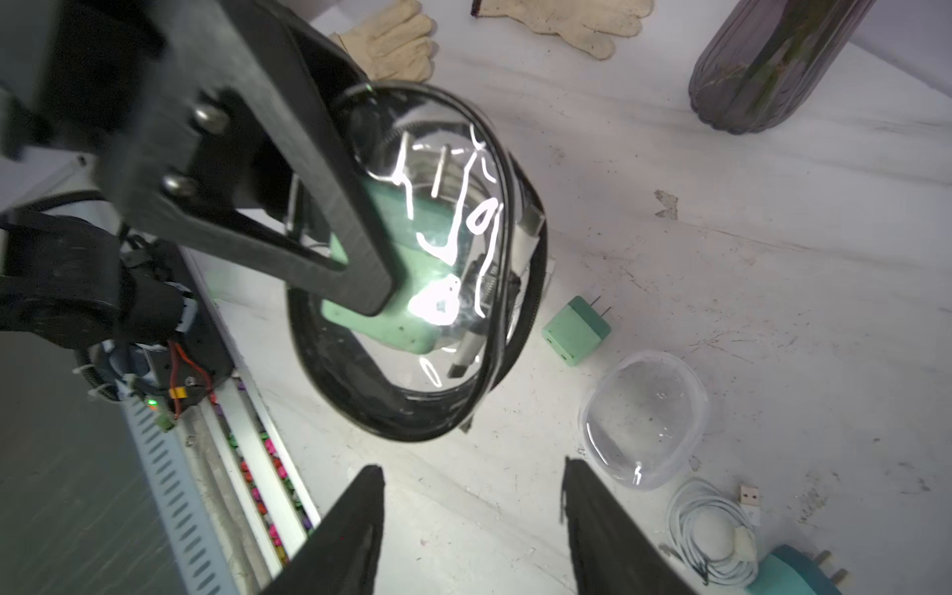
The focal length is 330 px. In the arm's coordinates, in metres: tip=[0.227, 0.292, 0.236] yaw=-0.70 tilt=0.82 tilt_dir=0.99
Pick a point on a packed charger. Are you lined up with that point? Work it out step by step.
Packed charger: pixel (412, 314)
Spot straight below the gripper: (501, 441)
Gap right in the picture ≈ -0.017 m
Gap up in the picture ≈ 0.043 m
Picture right, in the arm's axes = (cos(yaw), sin(yaw)) = (cos(-0.70), sin(-0.70)) = (0.765, -0.644)
Picture up, in the arm's axes = (-sin(yaw), cos(yaw)) = (0.644, 0.765)
Move = gap right × picture right + gap up × picture up = -0.017 × (0.765, -0.644) + 0.043 × (0.644, 0.765) = (0.015, 0.044) m
Target = tip + move = (0.227, 0.292) + (0.015, 0.044) = (0.242, 0.336) m
Length of the move = √(0.015² + 0.044²) = 0.046 m
Lined up (within 0.02 m)? 0.046 ≥ 0.02, so no
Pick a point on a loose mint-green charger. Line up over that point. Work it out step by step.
Loose mint-green charger: pixel (575, 332)
Spot straight below the gripper: (501, 441)
Gap right in the picture ≈ 0.067 m
Gap up in the picture ≈ 0.083 m
Picture right, in the arm's axes = (cos(yaw), sin(yaw)) = (cos(-0.70), sin(-0.70)) = (0.765, -0.644)
Picture up, in the arm's axes = (-sin(yaw), cos(yaw)) = (0.644, 0.765)
Move = gap right × picture right + gap up × picture up = 0.067 × (0.765, -0.644) + 0.083 × (0.644, 0.765) = (0.105, 0.020) m
Target = tip + move = (0.227, 0.292) + (0.105, 0.020) = (0.332, 0.312) m
Length of the move = √(0.105² + 0.020²) = 0.107 m
Lined up already (within 0.02 m)? 0.107 ≥ 0.02, so no
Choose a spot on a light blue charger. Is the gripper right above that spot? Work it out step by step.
Light blue charger: pixel (794, 571)
Spot straight below the gripper: (501, 441)
Gap right in the picture ≈ 0.199 m
Gap up in the picture ≈ -0.074 m
Picture right, in the arm's axes = (cos(yaw), sin(yaw)) = (cos(-0.70), sin(-0.70)) = (0.765, -0.644)
Picture up, in the arm's axes = (-sin(yaw), cos(yaw)) = (0.644, 0.765)
Move = gap right × picture right + gap up × picture up = 0.199 × (0.765, -0.644) + (-0.074) × (0.644, 0.765) = (0.105, -0.185) m
Target = tip + move = (0.227, 0.292) + (0.105, -0.185) = (0.332, 0.107) m
Length of the move = √(0.105² + (-0.185)²) = 0.213 m
Lined up (within 0.02 m)? 0.213 ≥ 0.02, so no
